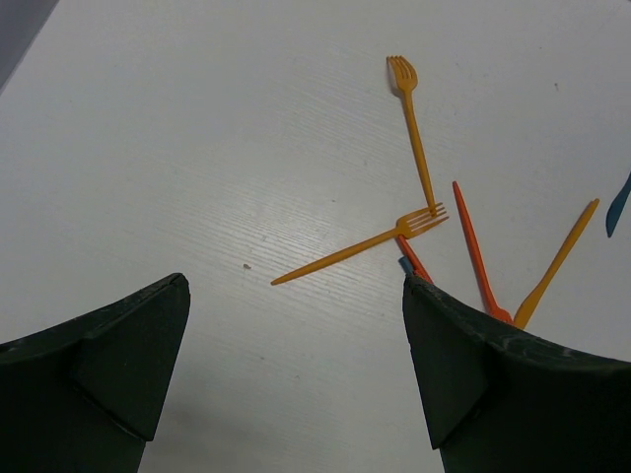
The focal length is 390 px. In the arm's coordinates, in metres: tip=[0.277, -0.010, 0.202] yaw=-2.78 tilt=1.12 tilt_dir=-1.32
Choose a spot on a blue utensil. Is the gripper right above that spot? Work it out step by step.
Blue utensil: pixel (618, 202)
Going straight down, the gripper lands at: (254, 308)
Gap right in the image ≈ 0.395 m
Gap up in the image ≈ 0.118 m
Image right, in the arm's axes = (cos(yaw), sin(yaw)) = (cos(-2.78), sin(-2.78)) = (-0.935, -0.354)
Image up, in the arm's axes = (-sin(yaw), cos(yaw)) = (0.354, -0.935)
Move = gap right * image right + gap up * image up = 0.395 * (-0.935, -0.354) + 0.118 * (0.354, -0.935) = (-0.328, -0.250) m
Target = tip + move = (0.277, -0.010) + (-0.328, -0.250) = (-0.051, -0.260) m
Distance to move = sqrt((-0.328)^2 + (-0.250)^2) = 0.412 m
Lined up (within 0.02 m)? 0.412 >= 0.02, so no
